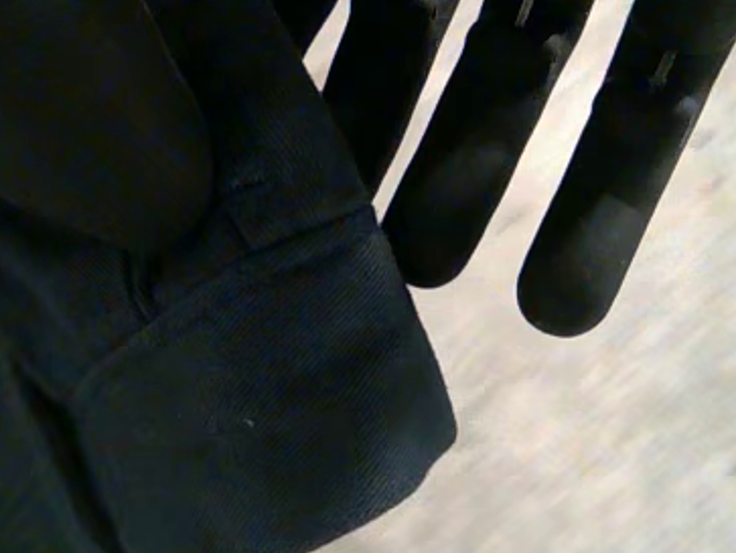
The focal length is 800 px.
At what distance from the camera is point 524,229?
0.649 metres

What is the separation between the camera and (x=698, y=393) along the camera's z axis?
62.4cm

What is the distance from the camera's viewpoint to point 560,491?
57.5 cm

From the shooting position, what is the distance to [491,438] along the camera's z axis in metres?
0.581

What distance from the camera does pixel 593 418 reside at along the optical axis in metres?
0.601

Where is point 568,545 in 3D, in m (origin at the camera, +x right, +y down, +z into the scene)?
(0.140, 0.189, 0.561)

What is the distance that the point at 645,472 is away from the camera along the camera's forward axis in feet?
1.942

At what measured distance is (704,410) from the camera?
619mm

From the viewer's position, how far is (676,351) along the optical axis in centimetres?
63.5

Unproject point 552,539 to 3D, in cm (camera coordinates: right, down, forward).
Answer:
(12.9, 18.5, 56.1)

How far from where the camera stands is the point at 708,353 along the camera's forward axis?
0.639 m

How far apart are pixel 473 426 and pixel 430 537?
3.38 inches

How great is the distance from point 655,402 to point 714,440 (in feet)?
0.168

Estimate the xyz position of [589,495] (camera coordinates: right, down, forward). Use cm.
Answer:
(15.8, 15.8, 57.8)
